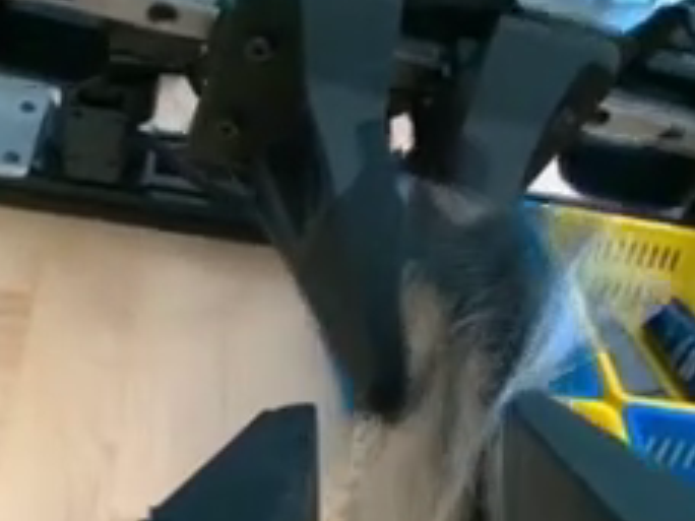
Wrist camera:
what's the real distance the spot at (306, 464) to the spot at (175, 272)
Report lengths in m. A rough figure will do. 0.43 m
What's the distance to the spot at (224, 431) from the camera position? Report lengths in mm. 438 mm
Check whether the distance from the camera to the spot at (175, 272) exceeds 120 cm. No
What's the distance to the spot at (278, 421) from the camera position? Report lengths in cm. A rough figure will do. 10 cm
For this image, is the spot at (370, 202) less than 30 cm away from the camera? Yes
